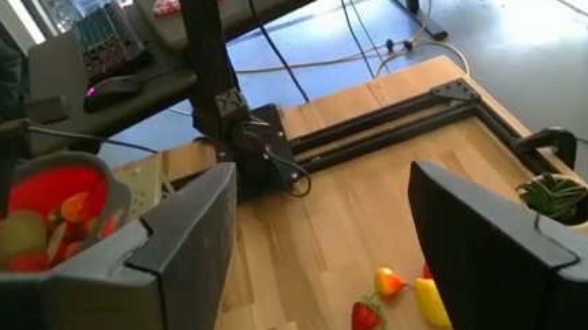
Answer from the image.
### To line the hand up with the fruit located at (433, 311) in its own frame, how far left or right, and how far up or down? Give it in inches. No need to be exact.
Right: 6 in / down: 12 in

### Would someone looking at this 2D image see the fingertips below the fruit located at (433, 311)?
No

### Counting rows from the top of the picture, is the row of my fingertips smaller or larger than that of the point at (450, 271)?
Smaller

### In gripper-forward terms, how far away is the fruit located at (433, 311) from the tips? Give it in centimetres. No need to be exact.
Approx. 26 cm

